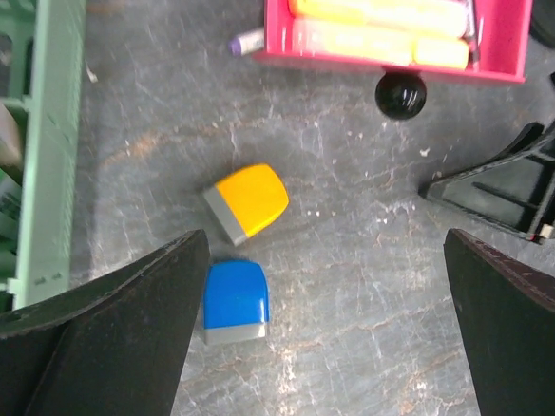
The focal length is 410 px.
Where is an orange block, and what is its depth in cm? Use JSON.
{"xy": [249, 200], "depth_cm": 28.3}
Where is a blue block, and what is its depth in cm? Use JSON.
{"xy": [235, 300], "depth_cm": 27.0}
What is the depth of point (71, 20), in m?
0.239
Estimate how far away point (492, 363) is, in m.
0.107
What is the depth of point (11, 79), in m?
0.255
